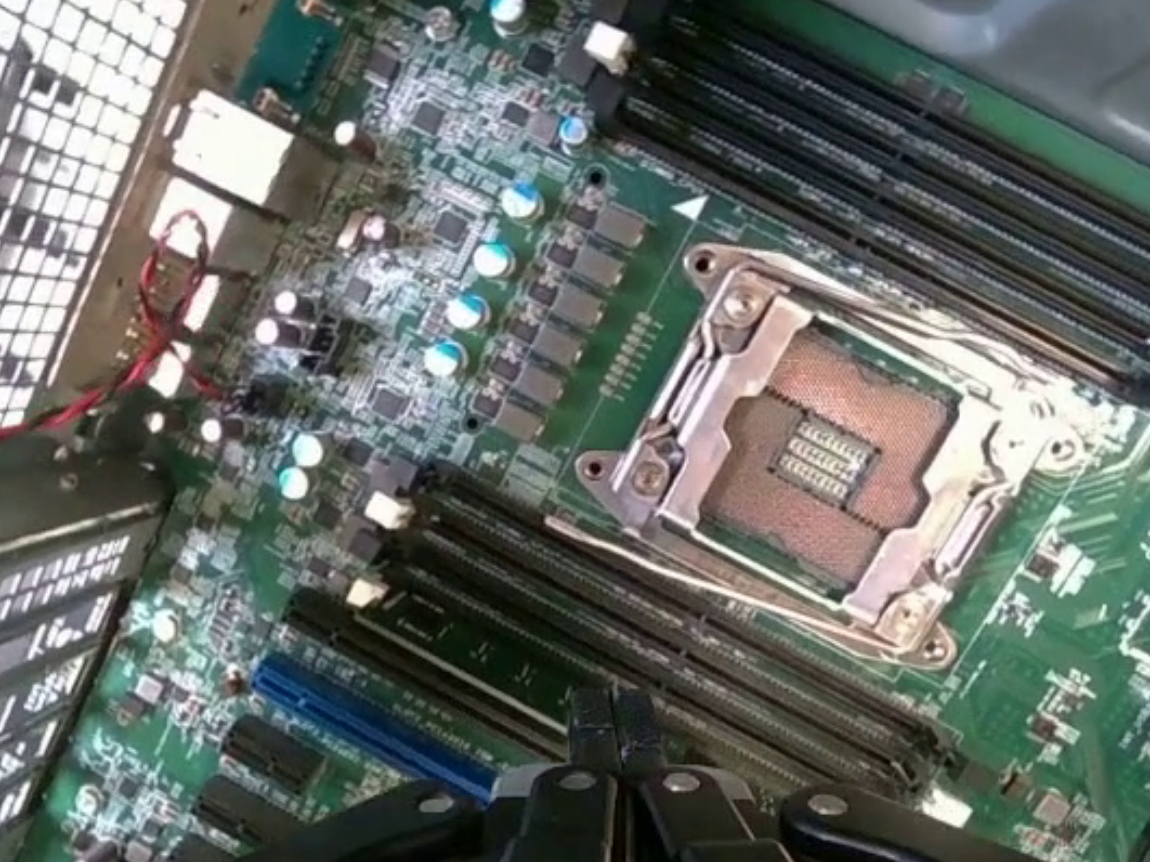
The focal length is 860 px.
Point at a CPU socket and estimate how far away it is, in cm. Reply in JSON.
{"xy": [834, 445], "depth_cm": 20.2}
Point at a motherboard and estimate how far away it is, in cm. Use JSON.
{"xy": [681, 345], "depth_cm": 20.5}
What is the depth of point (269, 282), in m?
0.216
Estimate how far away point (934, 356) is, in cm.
19.7
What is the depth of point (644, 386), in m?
0.207
